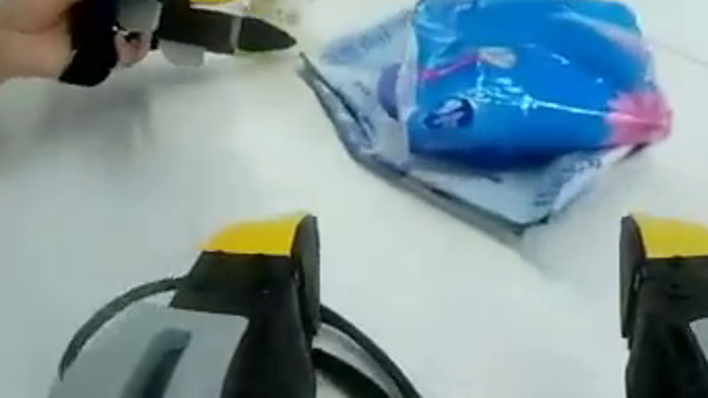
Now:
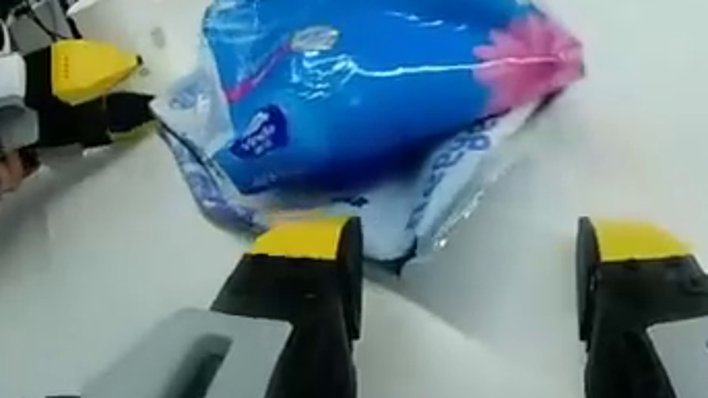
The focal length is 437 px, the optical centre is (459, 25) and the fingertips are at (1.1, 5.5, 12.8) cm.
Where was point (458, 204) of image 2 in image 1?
[573, 198]
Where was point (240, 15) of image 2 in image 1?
[440, 19]
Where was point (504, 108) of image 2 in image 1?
[612, 144]
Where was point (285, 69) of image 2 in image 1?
[472, 73]
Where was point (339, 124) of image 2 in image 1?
[511, 127]
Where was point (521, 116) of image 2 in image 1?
[621, 153]
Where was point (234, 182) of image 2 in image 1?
[408, 141]
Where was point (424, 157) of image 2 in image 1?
[551, 161]
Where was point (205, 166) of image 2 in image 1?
[359, 119]
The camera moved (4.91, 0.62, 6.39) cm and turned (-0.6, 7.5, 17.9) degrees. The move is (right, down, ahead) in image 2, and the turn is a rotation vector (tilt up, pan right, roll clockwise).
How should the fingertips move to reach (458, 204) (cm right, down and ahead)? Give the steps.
In image 1: (573, 198)
Lens distortion: too large to triangulate
Estimated depth ~ 12.5 cm
Right of the camera ~ 0.0 cm
Down from the camera ~ 5.4 cm
Offset = (right, down, depth) - fingertips = (0.0, 5.4, 12.5) - (1.1, 5.5, 12.8) = (-1.1, -0.1, -0.3) cm
Between the fingers? yes
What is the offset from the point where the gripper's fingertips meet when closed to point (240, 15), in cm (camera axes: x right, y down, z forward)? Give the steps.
In image 1: (440, 19)
Lens distortion: too large to triangulate
Estimated depth ~ 15.3 cm
Right of the camera ~ -8.4 cm
Down from the camera ~ -0.4 cm
Offset = (right, down, depth) - fingertips = (-8.4, -0.4, 15.3) - (1.1, 5.5, 12.8) = (-9.5, -5.9, 2.5) cm
Between the fingers? no
